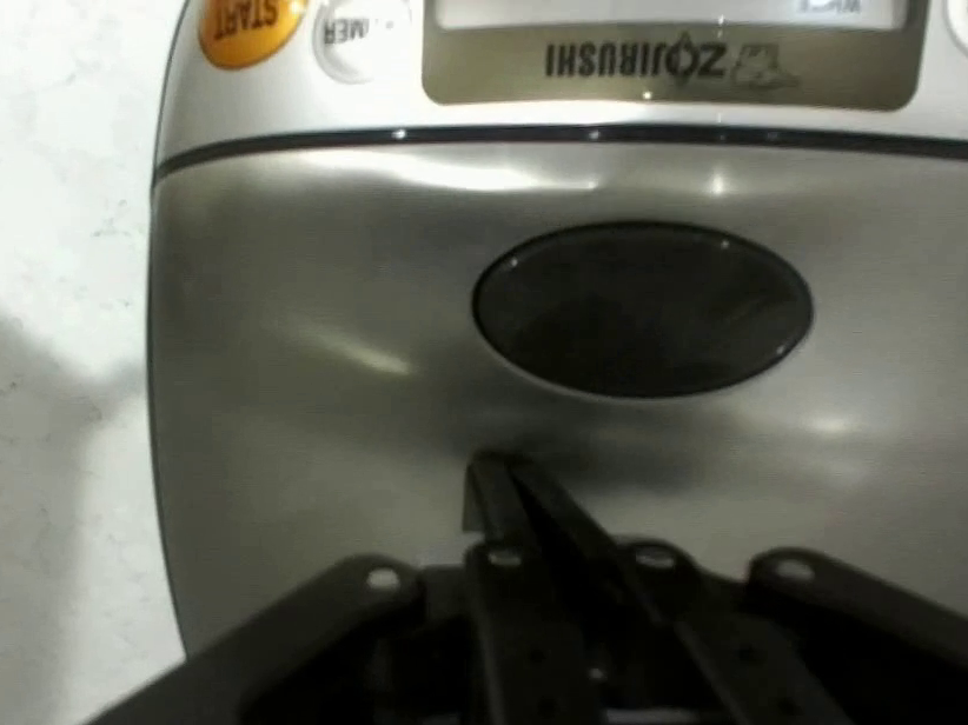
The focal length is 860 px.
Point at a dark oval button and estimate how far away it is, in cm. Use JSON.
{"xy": [644, 310], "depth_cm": 16.3}
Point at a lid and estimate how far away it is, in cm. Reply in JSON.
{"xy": [306, 447], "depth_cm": 19.4}
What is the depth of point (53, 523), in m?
0.468
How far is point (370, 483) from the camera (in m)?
0.194
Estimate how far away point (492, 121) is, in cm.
15.3
